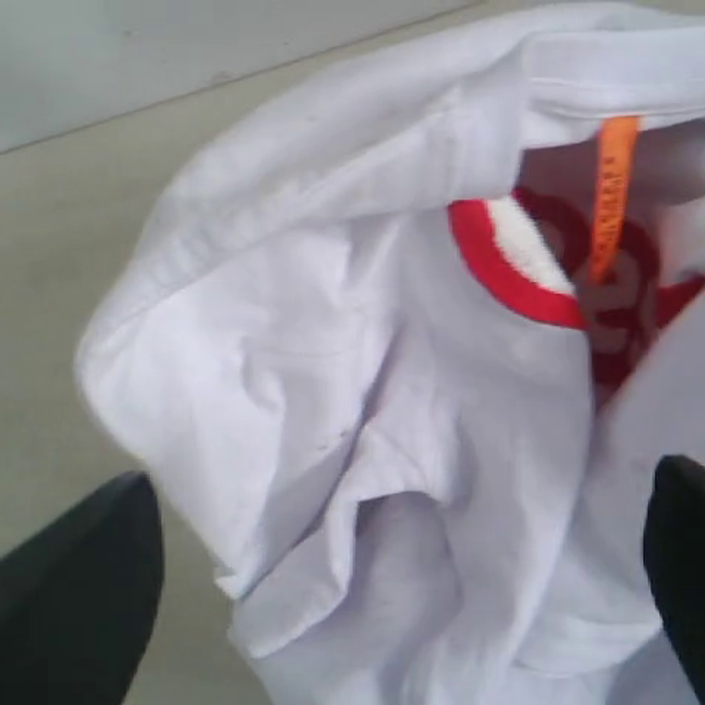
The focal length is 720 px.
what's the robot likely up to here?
Handling clothing, maybe picking up or folding it.
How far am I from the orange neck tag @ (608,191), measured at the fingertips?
Approximately 15.5 centimetres.
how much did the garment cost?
Can't tell from the photo.
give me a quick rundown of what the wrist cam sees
A crumpled white garment with red trim and an orange tag lies on a plain beige-grey surface. Two dark gripper fingers show at the lower left and right edges. A pale grey strip runs across the top left corner.
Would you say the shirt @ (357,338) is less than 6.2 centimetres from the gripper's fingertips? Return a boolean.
False
